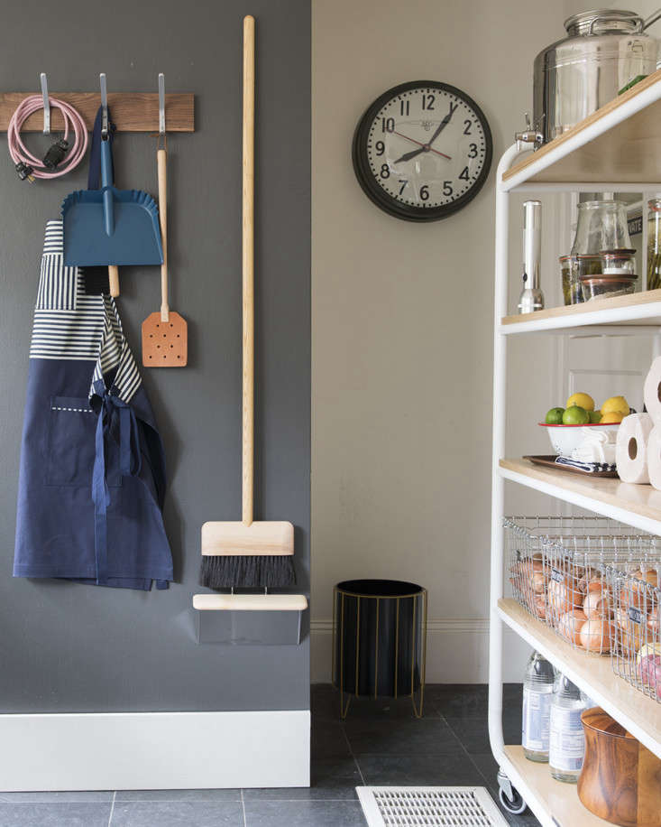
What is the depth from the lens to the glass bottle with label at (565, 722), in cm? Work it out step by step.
Edge pixels: (568, 679), (562, 782)
Physical span across the line of sight ~ 23.0 cm
Apparent span = sqrt((568 - 562)**2 + (782 - 679)**2) = 103 px
Focal length ~ 900 px
Distance from the camera = focal length * physical span / apparent span = 900 * 23.0 / 103 = 201.0 cm
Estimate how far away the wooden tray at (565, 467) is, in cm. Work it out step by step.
Edge pixels: (524, 457), (616, 473)
Physical span across the line of sight ~ 21.8 cm
Apparent span = sqrt((616 - 524)**2 + (473 - 457)**2) = 93 px
Distance from the camera = focal length * physical span / apparent span = 900 * 21.8 / 93 = 211.0 cm
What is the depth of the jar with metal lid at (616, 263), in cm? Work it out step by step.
Edge pixels: (600, 261), (635, 261)
Physical span across the line of sight ~ 7.3 cm
Apparent span = 635 - 600 = 35 px
Distance from the camera = focal length * physical span / apparent span = 900 * 7.3 / 35 = 187.7 cm
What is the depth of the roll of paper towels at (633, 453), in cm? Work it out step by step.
Edge pixels: (635, 413), (631, 484)
Physical span across the line of sight ~ 13.7 cm
Apparent span = sqrt((635 - 631)**2 + (484 - 413)**2) = 71 px
Distance from the camera = focal length * physical span / apparent span = 900 * 13.7 / 71 = 173.7 cm
